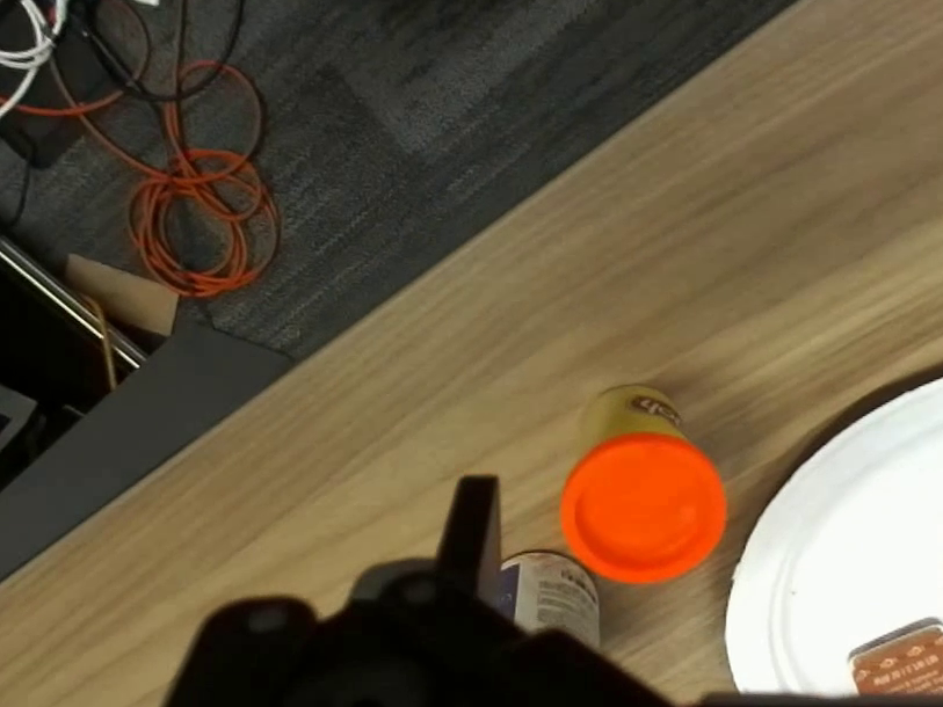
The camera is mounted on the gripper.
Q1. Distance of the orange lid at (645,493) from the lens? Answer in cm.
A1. 25.9 cm

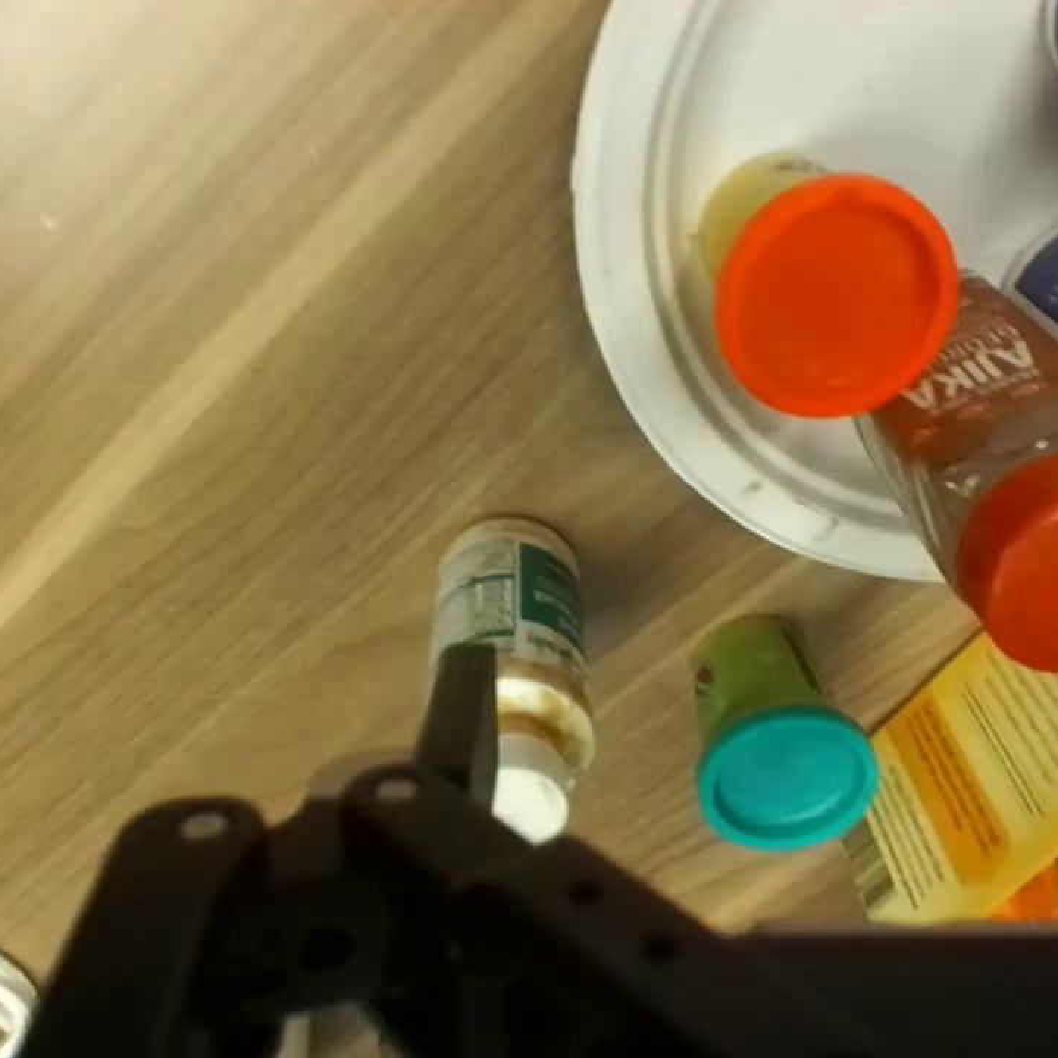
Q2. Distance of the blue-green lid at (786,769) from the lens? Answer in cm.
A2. 29.9 cm

